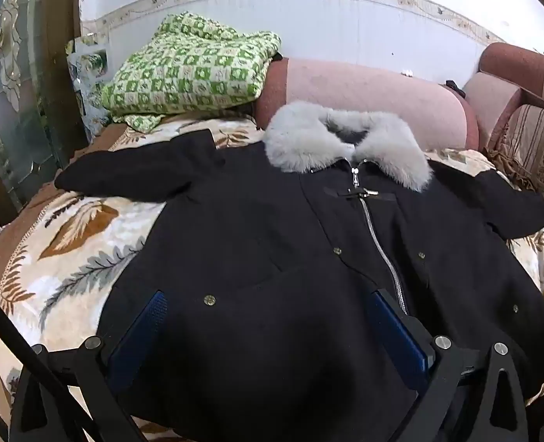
camera to the spot at (390, 109) distance pls
Measure in inches.
22.9 in
What's the depth of the spot at (365, 45) in this frame in inches?
27.0 in
When you look at this photo, can you tell me which of the two, the spot at (310, 65) or the spot at (120, 330), is positioned farther away from the camera that took it?
the spot at (310, 65)
I want the depth gap: how far behind the spot at (344, 413) is the spot at (239, 96) in inches?
16.5 in
The spot at (344, 413) is how far from the spot at (365, 45) in inches?
40.8 in
distance the spot at (120, 330) and the spot at (390, 109)
Measure in inches.
29.5 in
